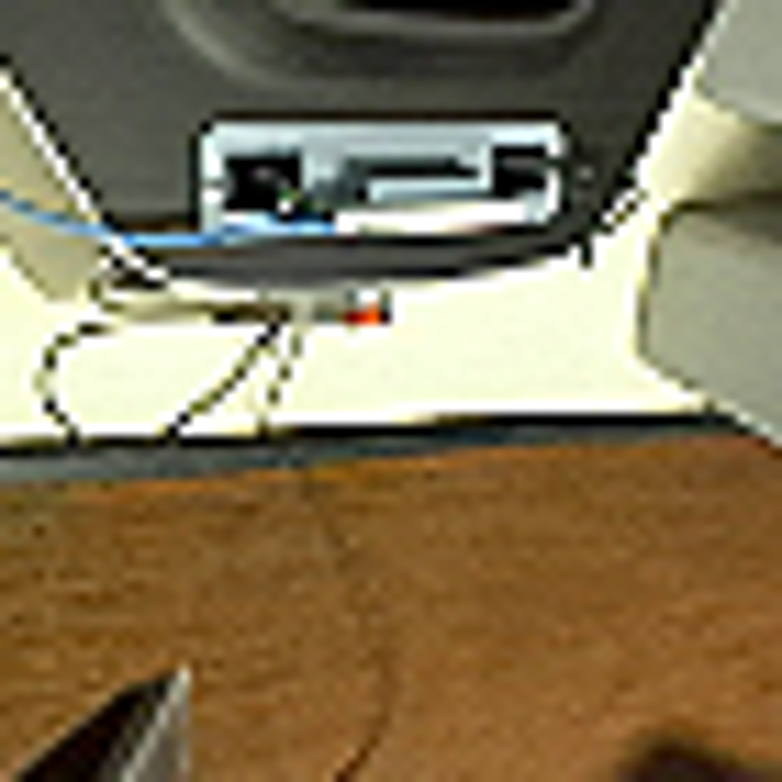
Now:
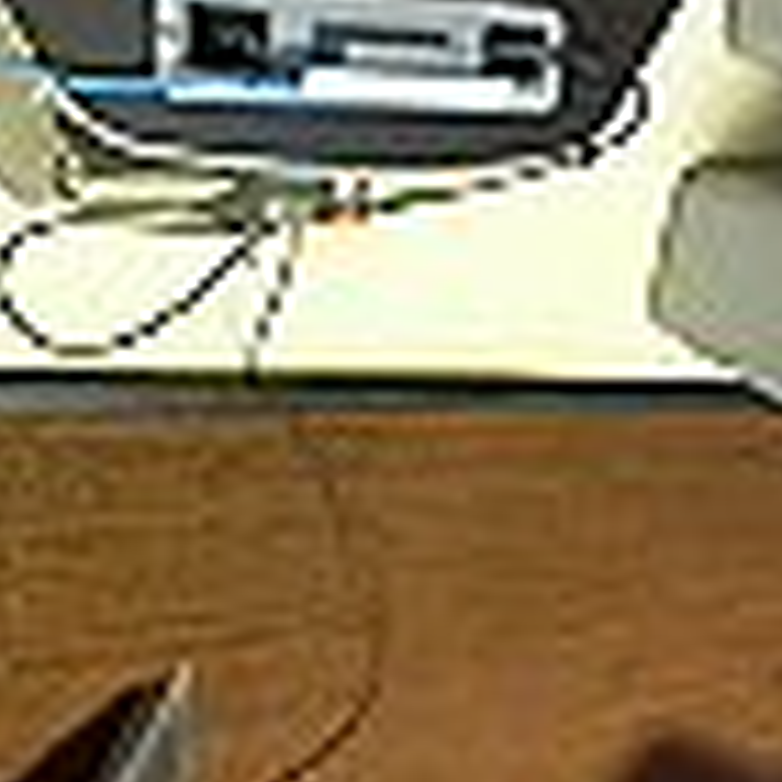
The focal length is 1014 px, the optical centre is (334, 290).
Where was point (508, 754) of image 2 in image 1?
[512, 773]
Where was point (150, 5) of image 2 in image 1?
[196, 160]
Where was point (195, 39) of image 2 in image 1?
[237, 186]
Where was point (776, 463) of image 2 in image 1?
[759, 484]
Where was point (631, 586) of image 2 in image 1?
[624, 607]
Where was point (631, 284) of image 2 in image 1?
[618, 325]
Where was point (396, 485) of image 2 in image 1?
[401, 528]
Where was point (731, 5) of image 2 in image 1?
[704, 59]
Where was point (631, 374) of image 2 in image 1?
[619, 407]
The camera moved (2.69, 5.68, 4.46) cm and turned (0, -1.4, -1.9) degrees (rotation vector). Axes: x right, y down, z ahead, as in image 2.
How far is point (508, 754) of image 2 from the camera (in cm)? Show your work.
Match in image 1: (512, 773)
Lens distortion: small
With the camera's turn undone = (512, 773) rotated by (0, 1.4, 1.9) degrees = (521, 781)
Parallax in y = 781 - 754 = 27 px
Pixels from centre = 781 - 290 = 491 px
Depth = (focal length * move down - pixels from centre * move ahead) / parallax = (1014 * 5.68 - 491 * 4.46) / 27 = (5759.52 - 2189.86) / 27 = 3569.66 / 27 = 132.2 cm
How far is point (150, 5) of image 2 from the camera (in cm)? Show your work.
Match in image 1: (196, 160)
Lens distortion: small
With the camera's turn undone = (196, 160) rotated by (0, 1.4, 1.9) degrees = (226, 156)
Parallax in y = 156 - 5 = 151 px
Pixels from centre = 156 - 290 = -134 px
Depth = (focal length * move down - pixels from centre * move ahead) / parallax = (1014 * 5.68 - (-134) * 4.46) / 151 = (5759.52 - (-597.64)) / 151 = 6357.16 / 151 = 42.1 cm
